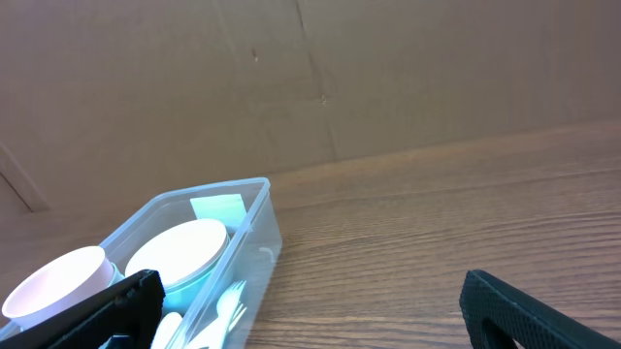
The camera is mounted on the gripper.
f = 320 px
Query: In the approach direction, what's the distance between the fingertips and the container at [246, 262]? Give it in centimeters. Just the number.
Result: 18.8
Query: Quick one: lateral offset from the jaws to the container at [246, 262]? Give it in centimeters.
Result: left 6.5
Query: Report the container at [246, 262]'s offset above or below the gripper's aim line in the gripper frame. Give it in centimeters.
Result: down 15.0
